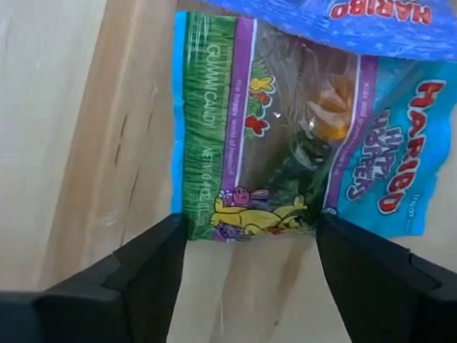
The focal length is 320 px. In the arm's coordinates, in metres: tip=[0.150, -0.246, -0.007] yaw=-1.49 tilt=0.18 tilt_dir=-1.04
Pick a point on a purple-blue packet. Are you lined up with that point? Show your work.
Purple-blue packet: pixel (398, 25)
Where the gripper would land: (252, 226)
Gap right in the image ~ 0.034 m
Gap up in the image ~ 0.062 m
Image right, in the arm's axes = (cos(yaw), sin(yaw)) = (cos(-1.49), sin(-1.49)) = (0.081, -0.997)
Image up, in the arm's axes = (-sin(yaw), cos(yaw)) = (0.997, 0.081)
Move = gap right * image right + gap up * image up = 0.034 * (0.081, -0.997) + 0.062 * (0.997, 0.081) = (0.065, -0.029) m
Target = tip + move = (0.150, -0.246) + (0.065, -0.029) = (0.215, -0.275) m
Distance to move = sqrt(0.065**2 + (-0.029)**2) = 0.071 m
Lined up (within 0.02 m)? 0.071 >= 0.02, so no
